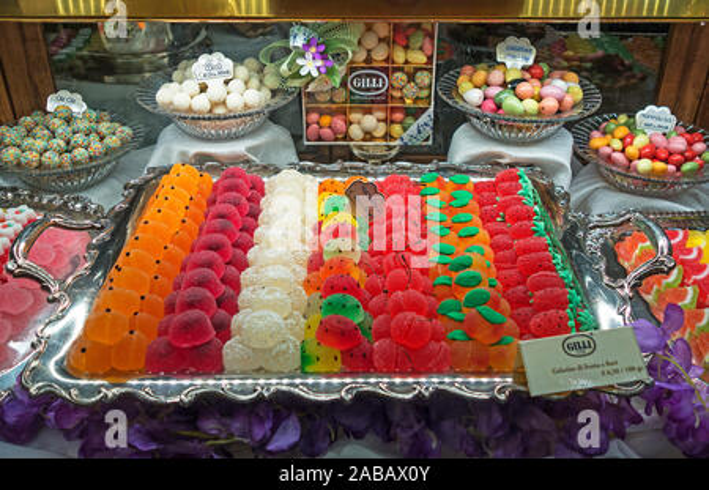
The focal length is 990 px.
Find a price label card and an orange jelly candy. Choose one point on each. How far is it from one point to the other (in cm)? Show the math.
Price label card: pixel (582, 361), depth ≈ 86.7 cm
Orange jelly candy: pixel (106, 326), depth ≈ 92.0 cm
Difference across the image ≈ 42.9 cm
Depth difference = 92.0 - 86.7 = 5.3 cm
Total distance = sqrt(difference across the image^2 + depth difference^2) = sqrt(42.9^2 + 5.3^2) = 43.2 cm
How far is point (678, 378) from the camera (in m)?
0.94
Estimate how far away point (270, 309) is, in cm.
94.1
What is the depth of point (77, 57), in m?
1.28
